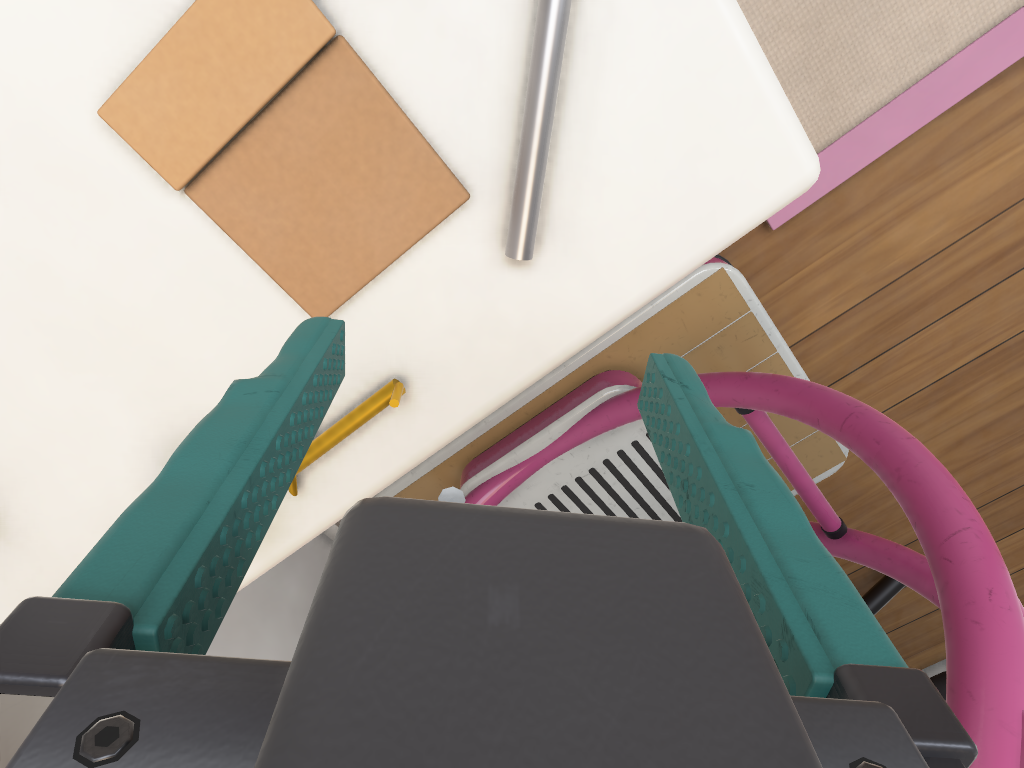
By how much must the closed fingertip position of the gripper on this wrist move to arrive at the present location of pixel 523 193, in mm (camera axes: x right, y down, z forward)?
(10, -95, 159)

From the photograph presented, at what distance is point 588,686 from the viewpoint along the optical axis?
1.44 inches

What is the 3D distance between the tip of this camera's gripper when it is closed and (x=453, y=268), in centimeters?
20.5

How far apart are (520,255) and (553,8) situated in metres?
0.118

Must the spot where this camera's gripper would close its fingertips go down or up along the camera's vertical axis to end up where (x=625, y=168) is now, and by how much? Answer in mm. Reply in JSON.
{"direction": "up", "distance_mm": 112}

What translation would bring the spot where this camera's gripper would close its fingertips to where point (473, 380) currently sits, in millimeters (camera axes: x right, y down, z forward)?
(-20, 3, 227)

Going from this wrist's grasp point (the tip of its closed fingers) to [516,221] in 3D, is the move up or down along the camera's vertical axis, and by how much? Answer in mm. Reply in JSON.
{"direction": "up", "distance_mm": 83}

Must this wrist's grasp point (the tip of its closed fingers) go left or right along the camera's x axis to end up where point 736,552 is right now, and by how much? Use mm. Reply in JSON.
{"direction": "right", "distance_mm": 42}

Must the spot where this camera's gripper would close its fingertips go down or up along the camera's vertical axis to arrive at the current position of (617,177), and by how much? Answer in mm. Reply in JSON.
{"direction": "up", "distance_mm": 108}

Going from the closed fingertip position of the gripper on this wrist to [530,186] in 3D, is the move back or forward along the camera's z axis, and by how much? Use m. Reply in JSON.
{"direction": "forward", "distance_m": 0.157}

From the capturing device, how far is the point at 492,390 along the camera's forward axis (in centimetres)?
39.9

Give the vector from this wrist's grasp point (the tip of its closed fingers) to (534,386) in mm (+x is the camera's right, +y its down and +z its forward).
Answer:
(42, 10, 868)

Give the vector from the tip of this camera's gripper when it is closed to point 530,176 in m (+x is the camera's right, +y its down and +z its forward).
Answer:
(0.014, -0.103, 0.155)

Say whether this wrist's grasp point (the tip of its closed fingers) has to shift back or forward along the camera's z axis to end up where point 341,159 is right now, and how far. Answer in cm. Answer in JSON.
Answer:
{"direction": "forward", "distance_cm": 15.9}

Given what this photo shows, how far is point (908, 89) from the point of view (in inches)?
39.09

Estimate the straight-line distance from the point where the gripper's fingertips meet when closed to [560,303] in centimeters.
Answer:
21.2

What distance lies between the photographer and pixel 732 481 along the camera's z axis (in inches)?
4.57

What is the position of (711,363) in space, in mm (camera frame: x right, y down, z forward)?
(329, -34, 1021)
